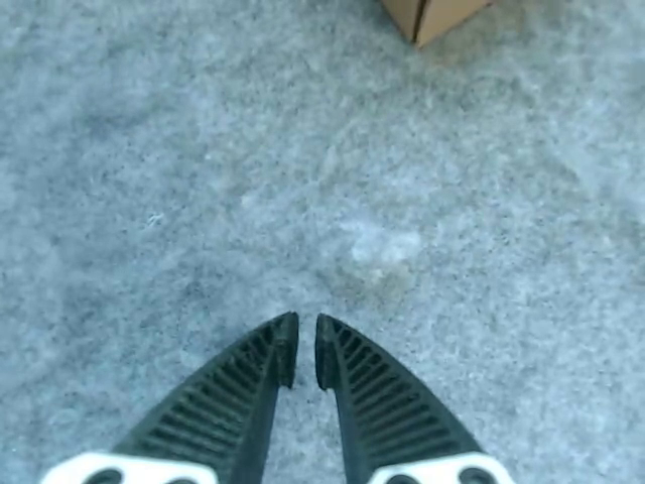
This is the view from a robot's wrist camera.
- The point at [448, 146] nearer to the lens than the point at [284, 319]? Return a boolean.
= false
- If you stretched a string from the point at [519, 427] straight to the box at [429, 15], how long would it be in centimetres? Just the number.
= 12.4
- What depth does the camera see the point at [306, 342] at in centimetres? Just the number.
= 13.9
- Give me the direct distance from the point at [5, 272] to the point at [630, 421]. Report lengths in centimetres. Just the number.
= 19.8
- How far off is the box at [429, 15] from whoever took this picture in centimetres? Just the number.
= 13.7
